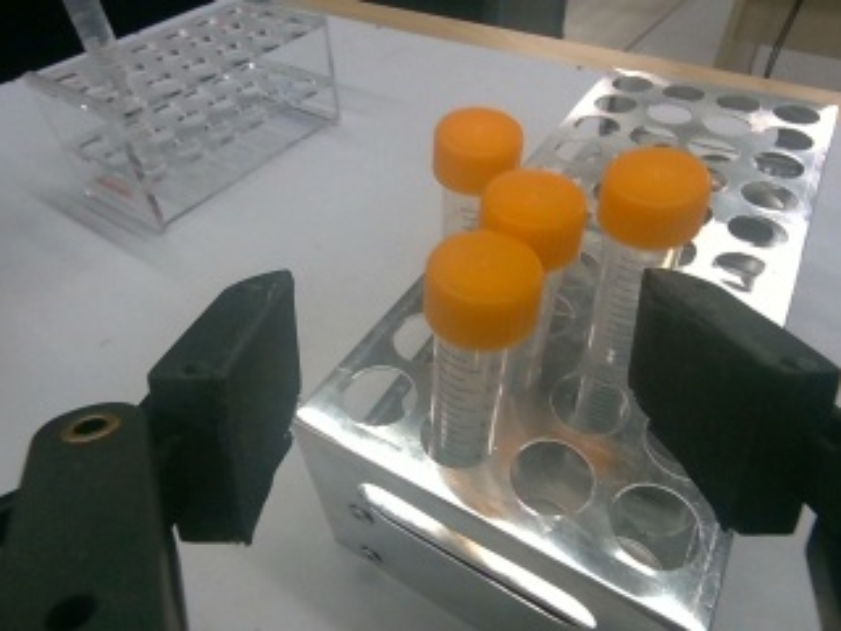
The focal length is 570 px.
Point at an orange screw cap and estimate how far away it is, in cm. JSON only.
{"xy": [655, 190], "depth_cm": 11.0}
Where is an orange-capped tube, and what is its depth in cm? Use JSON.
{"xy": [482, 290], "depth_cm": 9.5}
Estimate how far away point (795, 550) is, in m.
0.189
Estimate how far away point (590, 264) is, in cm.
18.0
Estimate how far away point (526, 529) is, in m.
0.123
